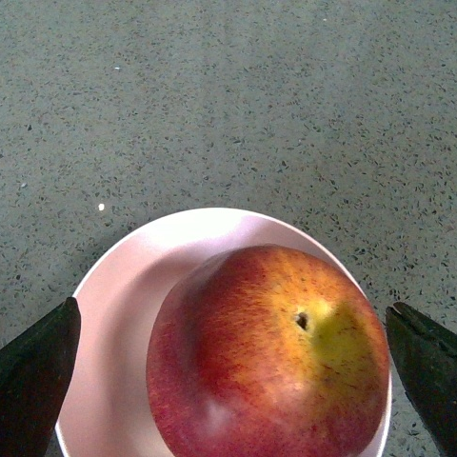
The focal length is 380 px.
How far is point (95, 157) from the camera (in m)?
0.232
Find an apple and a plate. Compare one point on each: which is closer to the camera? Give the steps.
Apple: at (268, 356), depth ≈ 9.3 cm
Plate: at (105, 421), depth ≈ 14.4 cm
Depths: 9.3 < 14.4
Closer to the camera: apple
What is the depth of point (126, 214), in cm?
21.1
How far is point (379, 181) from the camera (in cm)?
21.6
